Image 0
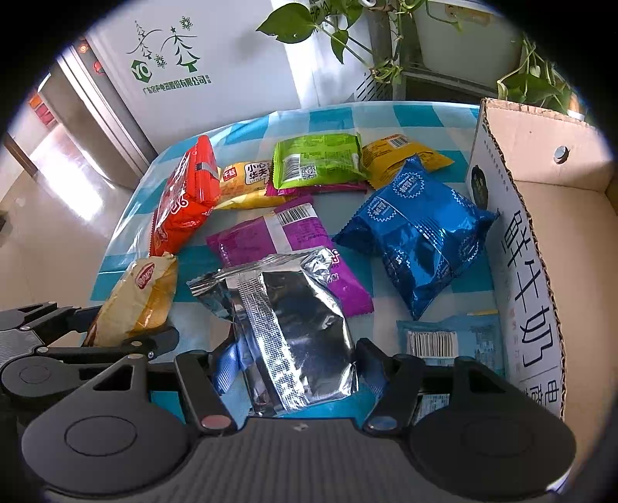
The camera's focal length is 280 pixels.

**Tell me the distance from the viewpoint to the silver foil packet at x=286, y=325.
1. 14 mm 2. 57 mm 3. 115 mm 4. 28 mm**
3

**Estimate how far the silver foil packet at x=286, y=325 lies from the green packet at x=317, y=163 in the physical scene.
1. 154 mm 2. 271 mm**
1

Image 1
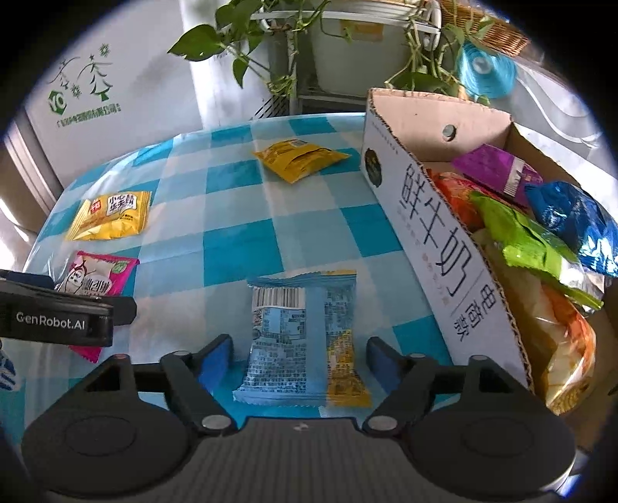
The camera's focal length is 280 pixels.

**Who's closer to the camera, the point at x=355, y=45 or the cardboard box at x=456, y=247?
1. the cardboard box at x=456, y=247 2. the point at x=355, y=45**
1

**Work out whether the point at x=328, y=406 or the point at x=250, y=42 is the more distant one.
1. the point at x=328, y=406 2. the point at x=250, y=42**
2

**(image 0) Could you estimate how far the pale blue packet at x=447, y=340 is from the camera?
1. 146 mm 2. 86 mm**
1

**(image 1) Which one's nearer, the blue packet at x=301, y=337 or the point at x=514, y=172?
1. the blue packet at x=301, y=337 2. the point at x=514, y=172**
1

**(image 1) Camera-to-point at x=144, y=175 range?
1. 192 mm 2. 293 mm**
2

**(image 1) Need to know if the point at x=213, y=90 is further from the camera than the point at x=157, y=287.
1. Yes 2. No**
1

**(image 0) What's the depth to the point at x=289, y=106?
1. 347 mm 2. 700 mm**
1

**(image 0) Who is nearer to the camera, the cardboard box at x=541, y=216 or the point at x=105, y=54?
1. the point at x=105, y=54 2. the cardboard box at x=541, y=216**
2

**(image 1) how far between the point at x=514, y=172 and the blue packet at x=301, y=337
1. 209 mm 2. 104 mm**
1

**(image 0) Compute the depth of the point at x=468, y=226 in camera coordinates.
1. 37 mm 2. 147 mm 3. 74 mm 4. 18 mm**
2

